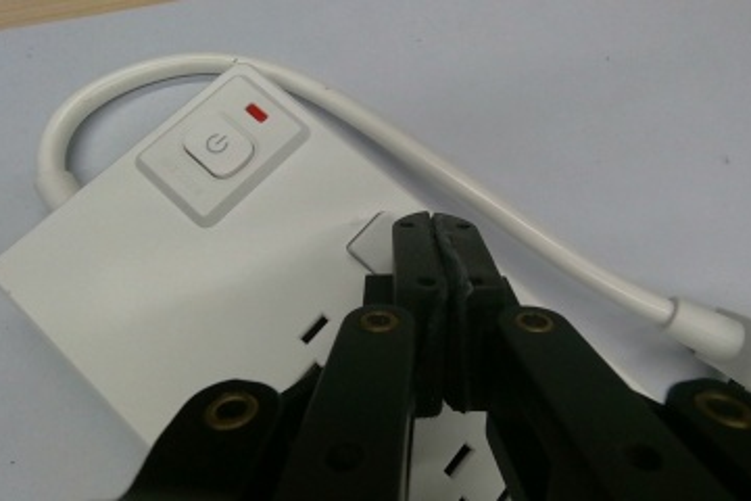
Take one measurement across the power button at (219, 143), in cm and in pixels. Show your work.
Actual size ≈ 1.3 cm
Edges: (201, 162), (236, 127)
Size in pixels = √((236 - 201)² + (162 - 127)²) = 49 px
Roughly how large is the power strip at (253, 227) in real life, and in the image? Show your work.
Actual size ≈ 8.4 cm
Edges: (85, 377), (347, 144)
Size in pixels = √((347 - 85)² + (377 - 144)²) = 351 px
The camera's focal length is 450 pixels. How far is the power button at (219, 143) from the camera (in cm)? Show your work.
Distance from the camera = focal length × actual size / size in pixels = 450 × 1.3 / 49 = 11.9 cm
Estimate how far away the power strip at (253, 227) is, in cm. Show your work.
Distance from the camera = focal length × actual size / size in pixels = 450 × 8.4 / 351 = 10.8 cm
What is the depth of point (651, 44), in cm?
17.0
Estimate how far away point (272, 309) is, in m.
0.108
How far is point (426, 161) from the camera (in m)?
0.136
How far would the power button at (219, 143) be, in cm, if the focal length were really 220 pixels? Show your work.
Distance from the camera = focal length × actual size / size in pixels = 220 × 1.3 / 49 = 5.8 cm
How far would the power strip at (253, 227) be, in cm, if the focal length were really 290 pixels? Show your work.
Distance from the camera = focal length × actual size / size in pixels = 290 × 8.4 / 351 = 6.9 cm
